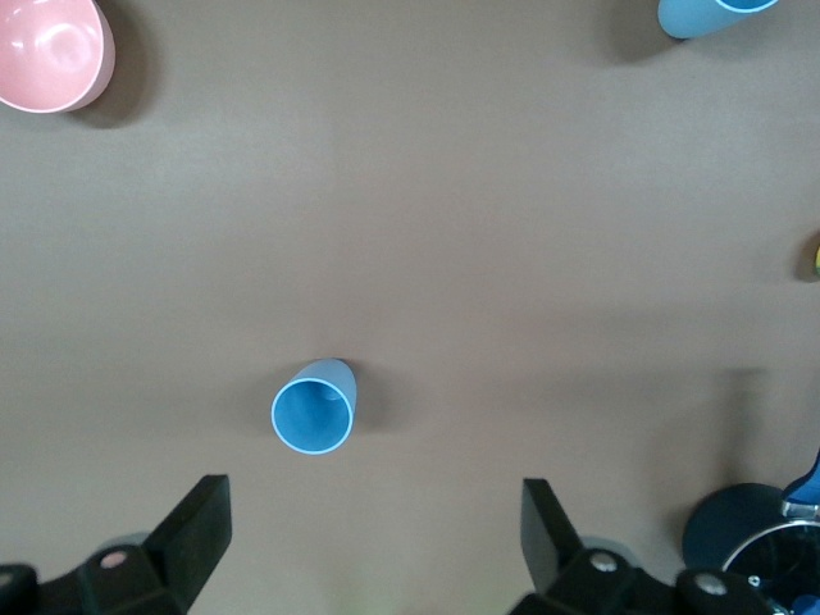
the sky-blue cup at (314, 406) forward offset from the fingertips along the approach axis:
375 mm
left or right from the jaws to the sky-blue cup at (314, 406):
left
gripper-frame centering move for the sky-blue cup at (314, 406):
left by 94 mm / down by 91 mm
